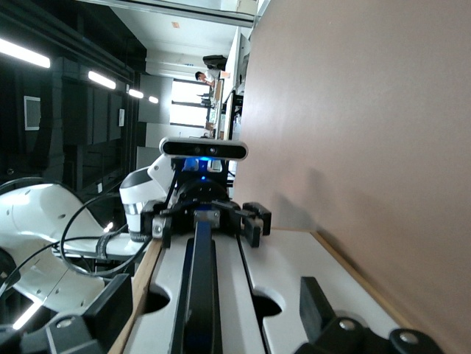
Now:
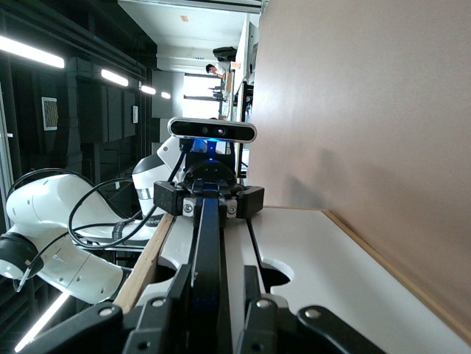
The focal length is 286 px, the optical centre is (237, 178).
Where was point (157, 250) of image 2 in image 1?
[148, 276]
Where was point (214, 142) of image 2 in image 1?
[206, 161]
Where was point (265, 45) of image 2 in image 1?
[256, 60]
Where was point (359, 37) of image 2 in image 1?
[351, 67]
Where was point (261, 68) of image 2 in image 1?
[252, 82]
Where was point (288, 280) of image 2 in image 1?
[279, 310]
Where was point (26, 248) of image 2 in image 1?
[2, 259]
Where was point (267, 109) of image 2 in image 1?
[256, 123]
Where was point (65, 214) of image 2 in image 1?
[46, 226]
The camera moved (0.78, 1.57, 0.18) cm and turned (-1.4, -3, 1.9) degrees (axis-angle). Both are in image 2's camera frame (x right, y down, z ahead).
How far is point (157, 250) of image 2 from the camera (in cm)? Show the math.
Match in image 1: (148, 276)
Lens distortion: small
Corrected for the turn = (148, 276) rotated by (1.4, 3, -1.9) degrees = (168, 269)
Parallax in y = 269 - 250 = 19 px
Pixels from centre = 269 - 178 = 91 px
Depth = (focal length * move down - pixels from centre * move ahead) / parallax = (286 * 1.57 - 91 * 0.18) / 19 = (449.02 - 16.38) / 19 = 432.64 / 19 = 22.8 cm
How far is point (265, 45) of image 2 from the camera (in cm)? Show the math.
Match in image 1: (256, 60)
Lens distortion: small
Corrected for the turn = (256, 60) rotated by (1.4, 3, -1.9) degrees = (267, 50)
Parallax in y = 50 - 45 = 5 px, too small to triangulate
Depth by eye: about 104.8 cm
